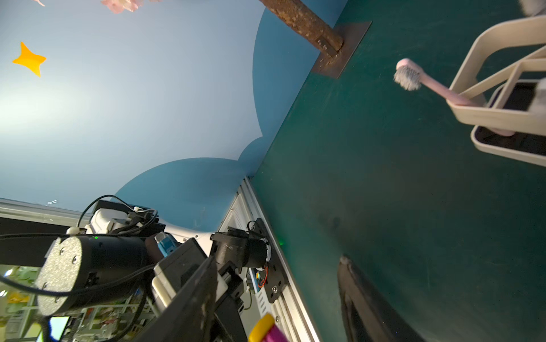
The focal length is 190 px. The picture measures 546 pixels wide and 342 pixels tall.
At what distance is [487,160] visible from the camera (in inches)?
9.18

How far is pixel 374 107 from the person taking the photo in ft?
1.264

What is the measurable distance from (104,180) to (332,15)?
855 millimetres

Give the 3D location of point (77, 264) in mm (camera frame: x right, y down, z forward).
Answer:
(-158, 78, 153)

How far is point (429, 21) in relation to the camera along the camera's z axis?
350 millimetres

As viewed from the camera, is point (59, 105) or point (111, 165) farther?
point (111, 165)

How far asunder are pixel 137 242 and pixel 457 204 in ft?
1.248

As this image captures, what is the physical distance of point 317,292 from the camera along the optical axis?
0.355 metres

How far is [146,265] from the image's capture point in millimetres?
201

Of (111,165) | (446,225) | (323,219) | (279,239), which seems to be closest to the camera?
(446,225)

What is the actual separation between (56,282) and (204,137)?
0.506 m

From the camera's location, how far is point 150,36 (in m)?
0.486

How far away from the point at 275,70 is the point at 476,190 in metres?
0.539

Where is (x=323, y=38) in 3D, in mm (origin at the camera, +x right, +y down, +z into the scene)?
(130, -291, 494)

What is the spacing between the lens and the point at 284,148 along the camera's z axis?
23.46 inches

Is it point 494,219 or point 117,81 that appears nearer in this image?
point 494,219

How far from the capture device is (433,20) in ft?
1.131
